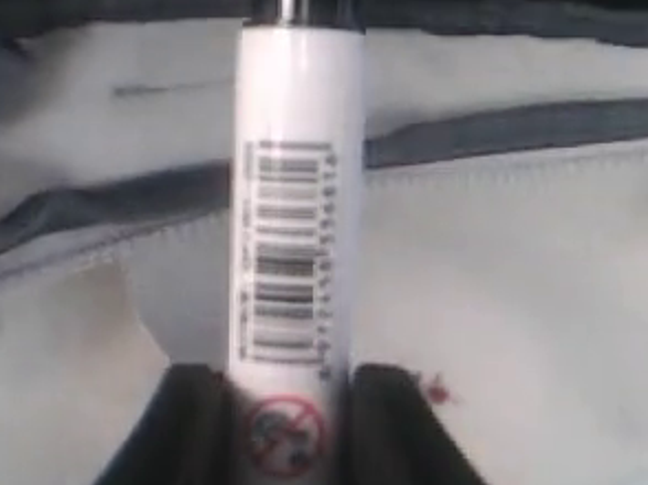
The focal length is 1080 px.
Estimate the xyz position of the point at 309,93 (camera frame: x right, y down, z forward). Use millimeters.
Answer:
(-1, -14, 104)

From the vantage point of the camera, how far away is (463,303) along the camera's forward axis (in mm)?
294

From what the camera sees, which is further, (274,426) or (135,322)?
(135,322)

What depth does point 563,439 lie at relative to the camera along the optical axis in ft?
1.01

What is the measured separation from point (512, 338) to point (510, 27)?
9.3 centimetres

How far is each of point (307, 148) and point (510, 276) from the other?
0.21 metres

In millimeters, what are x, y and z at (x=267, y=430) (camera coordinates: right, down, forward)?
(-5, 18, 106)

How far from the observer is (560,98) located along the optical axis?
26.8cm

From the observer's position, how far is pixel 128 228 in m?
0.22

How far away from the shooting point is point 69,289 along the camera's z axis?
9.51 inches

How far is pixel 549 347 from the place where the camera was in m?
0.31

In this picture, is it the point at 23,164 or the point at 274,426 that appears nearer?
the point at 274,426

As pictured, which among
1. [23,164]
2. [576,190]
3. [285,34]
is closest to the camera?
[285,34]

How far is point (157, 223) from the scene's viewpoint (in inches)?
8.94

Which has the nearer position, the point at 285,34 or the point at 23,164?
the point at 285,34

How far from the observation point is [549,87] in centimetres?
26.5

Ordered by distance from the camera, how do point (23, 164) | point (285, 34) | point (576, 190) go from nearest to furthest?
point (285, 34)
point (23, 164)
point (576, 190)

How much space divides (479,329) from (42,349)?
11.9 cm

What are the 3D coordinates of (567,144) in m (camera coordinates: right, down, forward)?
(0.059, -0.024, 0.267)

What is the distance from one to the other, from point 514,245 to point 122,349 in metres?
0.12

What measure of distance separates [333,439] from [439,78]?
158 mm

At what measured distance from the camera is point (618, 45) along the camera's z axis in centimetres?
26.3
